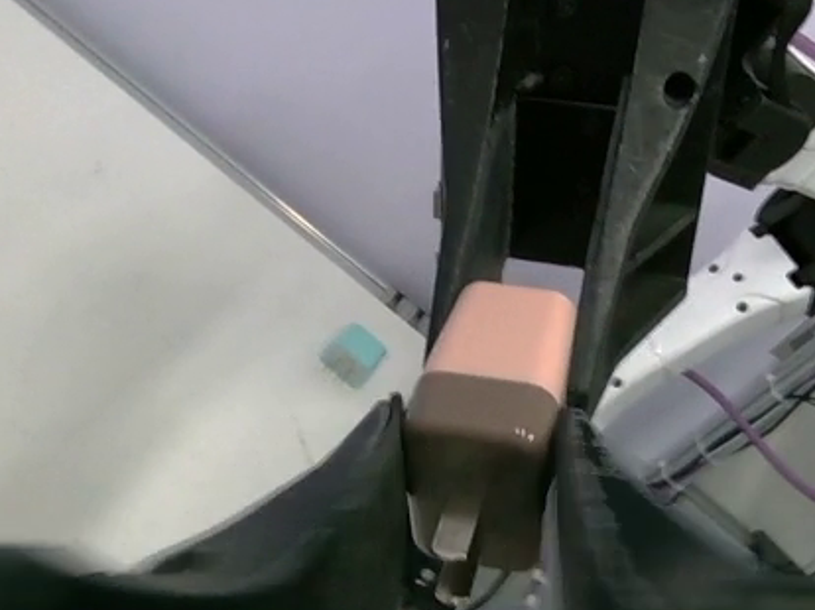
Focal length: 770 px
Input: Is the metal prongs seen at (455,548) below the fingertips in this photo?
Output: Yes.
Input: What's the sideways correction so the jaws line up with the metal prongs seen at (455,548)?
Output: 0.4 cm to the left.
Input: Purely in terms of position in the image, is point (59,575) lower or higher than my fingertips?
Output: Lower.
